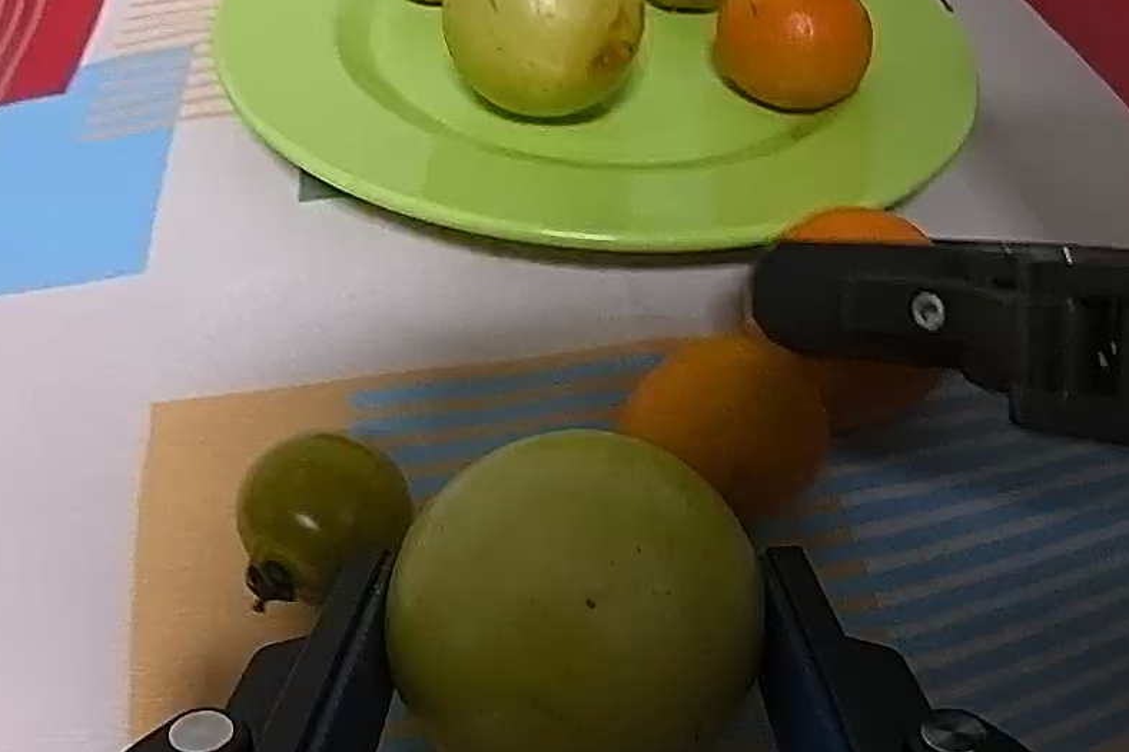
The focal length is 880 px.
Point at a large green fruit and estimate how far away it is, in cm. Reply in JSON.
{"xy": [573, 606], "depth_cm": 8.9}
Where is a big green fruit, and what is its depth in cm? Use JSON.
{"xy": [541, 13], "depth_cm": 19.0}
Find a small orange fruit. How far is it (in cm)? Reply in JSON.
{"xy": [787, 32], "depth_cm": 21.0}
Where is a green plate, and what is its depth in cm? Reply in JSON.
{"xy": [342, 70], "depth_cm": 21.7}
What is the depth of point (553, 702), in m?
0.087
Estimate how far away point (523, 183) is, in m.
0.187
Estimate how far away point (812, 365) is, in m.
0.147
